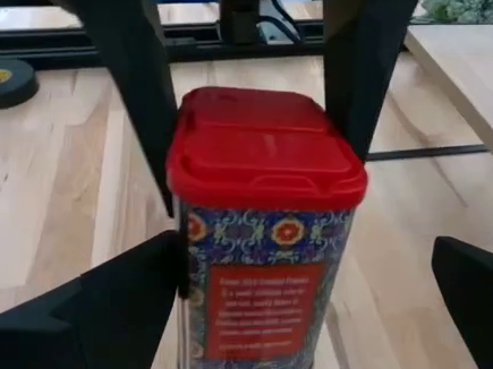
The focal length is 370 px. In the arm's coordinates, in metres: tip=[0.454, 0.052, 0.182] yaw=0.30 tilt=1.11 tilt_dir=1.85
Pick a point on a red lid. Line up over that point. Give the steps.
Red lid: pixel (262, 156)
Going straight down, the gripper lands at: (309, 249)
Error right in the picture ≈ -0.015 m
Error up in the picture ≈ 0.003 m
Picture right, in the arm's axes = (cos(yaw), sin(yaw)) = (cos(0.30), sin(0.30)) = (0.955, 0.296)
Picture up, in the arm's axes = (-sin(yaw), cos(yaw)) = (-0.296, 0.955)
Move = error right × picture right + error up × picture up = -0.015 × (0.955, 0.296) + 0.003 × (-0.296, 0.955) = (-0.015, -0.002) m
Goal = tip + move = (0.454, 0.052) + (-0.015, -0.002) = (0.439, 0.050) m
Distance to move = √((-0.015)² + (-0.002)²) = 0.015 m
Already lined up (within 0.02 m)? 0.015 < 0.02, so yes
